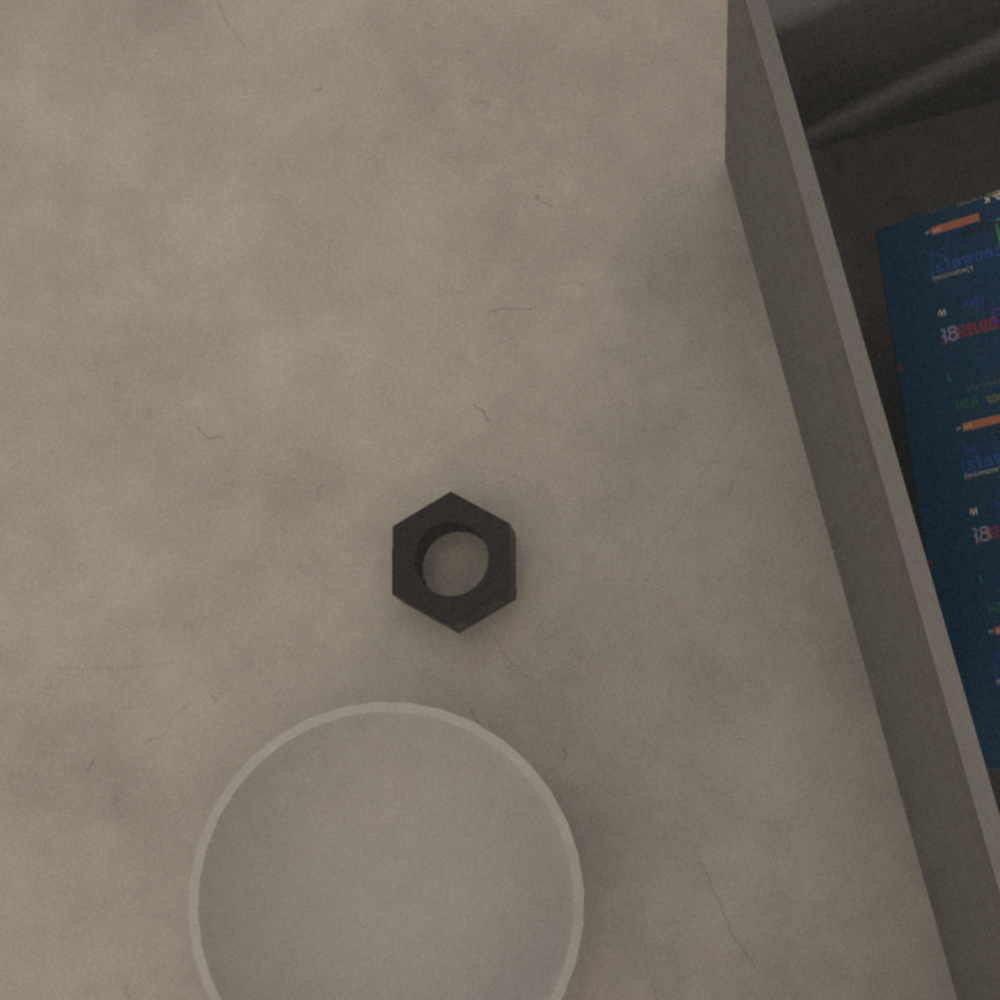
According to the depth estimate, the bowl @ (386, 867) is 656 mm from the camera.
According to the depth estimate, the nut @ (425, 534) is 660 mm from the camera.
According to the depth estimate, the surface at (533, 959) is 632 mm from the camera.
